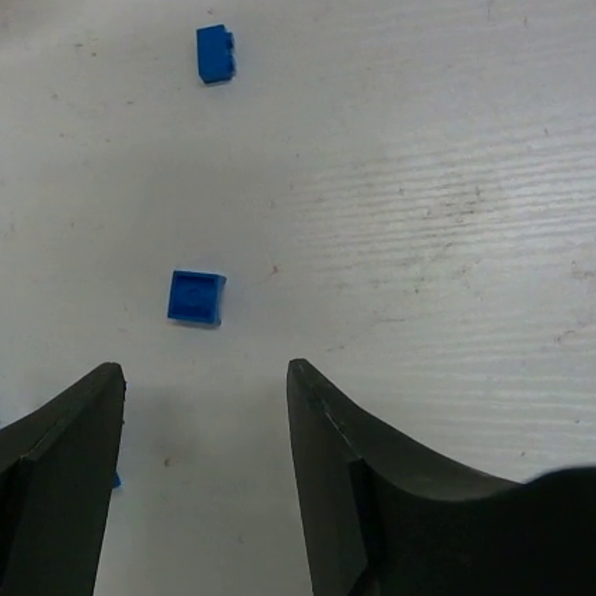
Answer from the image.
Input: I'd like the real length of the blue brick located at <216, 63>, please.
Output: 1.8 cm
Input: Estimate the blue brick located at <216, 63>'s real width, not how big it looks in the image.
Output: 1.2 cm
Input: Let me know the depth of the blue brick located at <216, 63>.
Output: 18.4 cm
